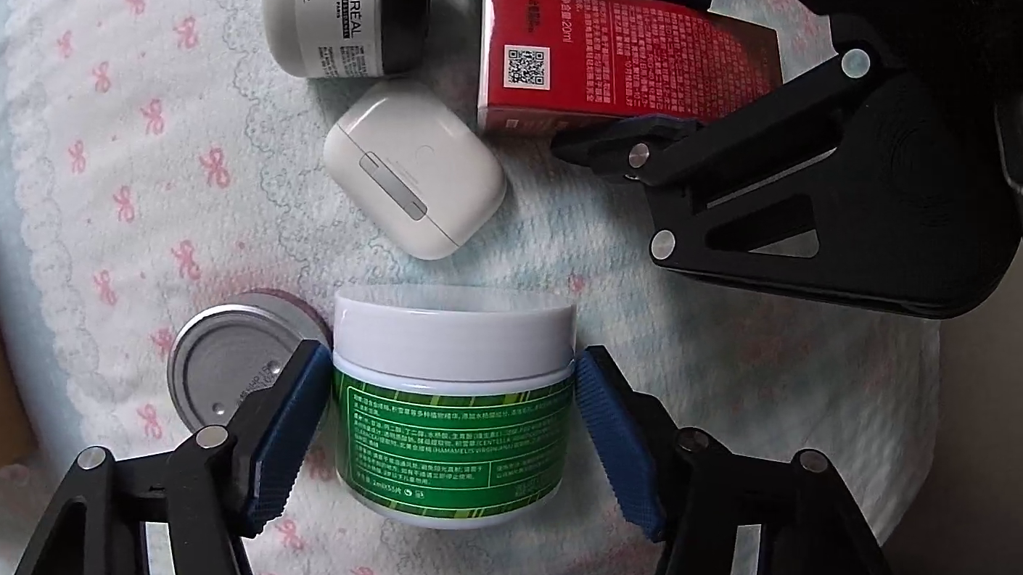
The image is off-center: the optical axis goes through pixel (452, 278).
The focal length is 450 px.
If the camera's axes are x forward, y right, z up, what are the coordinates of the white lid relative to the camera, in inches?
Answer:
[3.8, 0.0, -0.9]
